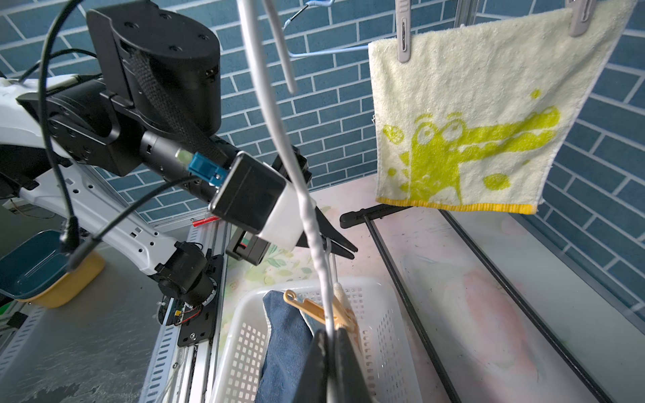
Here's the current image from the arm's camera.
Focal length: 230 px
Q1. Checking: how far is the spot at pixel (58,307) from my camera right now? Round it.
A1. roughly 0.57 m

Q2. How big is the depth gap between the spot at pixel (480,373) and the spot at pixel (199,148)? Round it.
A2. roughly 0.18 m

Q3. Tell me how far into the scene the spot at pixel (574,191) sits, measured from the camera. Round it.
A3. roughly 0.44 m

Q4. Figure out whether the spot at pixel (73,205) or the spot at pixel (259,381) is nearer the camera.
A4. the spot at pixel (73,205)

